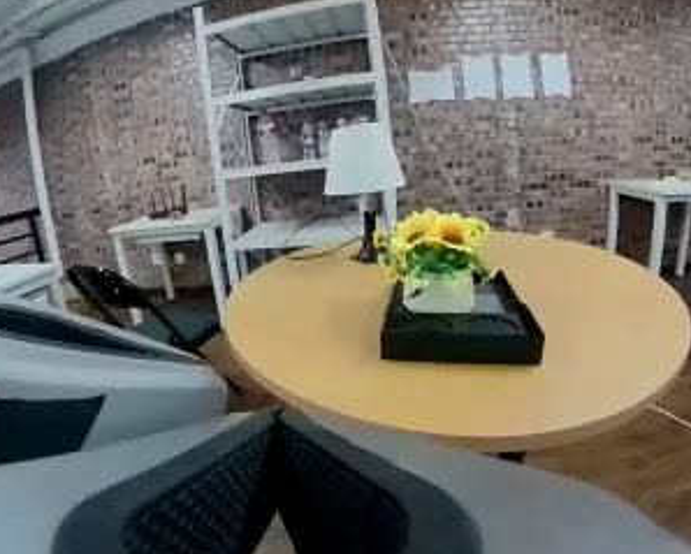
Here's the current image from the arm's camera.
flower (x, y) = (x=437, y=237)
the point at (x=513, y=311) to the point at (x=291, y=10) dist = 70.5 inches
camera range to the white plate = not in view
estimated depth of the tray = 18.2 inches
